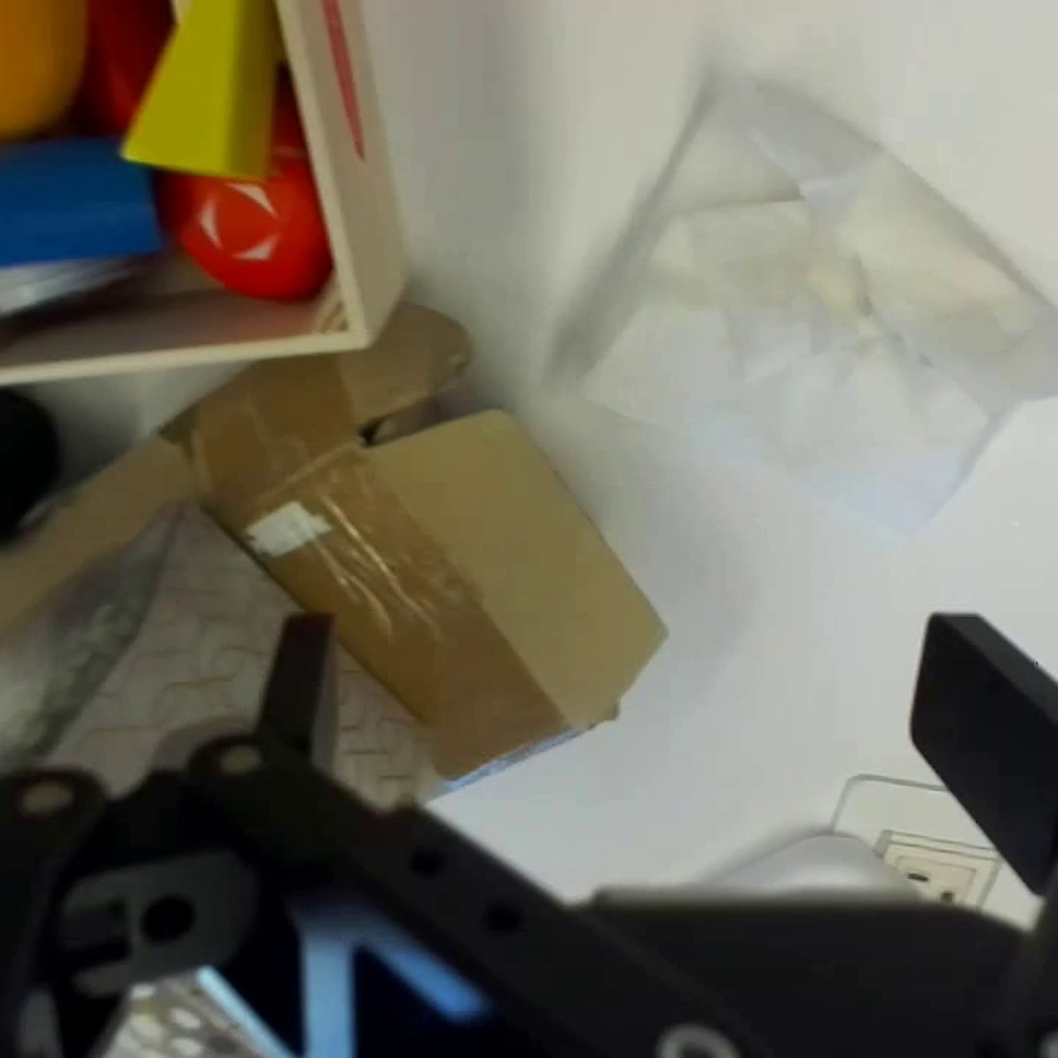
- Tell me the actual length of the paper towel. Round it.
- 5 in
- Depth reading at the paper towel? Round it.
- 12 in
- How wide is the paper towel, so I know how far to open the claw? Round it.
- 3 in
